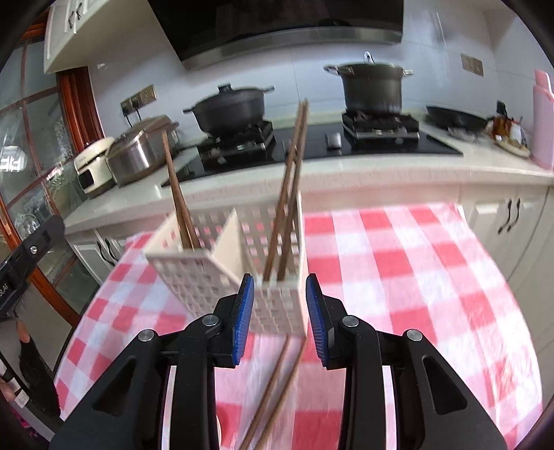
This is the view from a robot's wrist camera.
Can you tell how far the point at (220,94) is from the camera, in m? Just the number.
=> 0.526
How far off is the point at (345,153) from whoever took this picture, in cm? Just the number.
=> 43.1
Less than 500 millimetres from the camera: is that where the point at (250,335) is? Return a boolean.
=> True
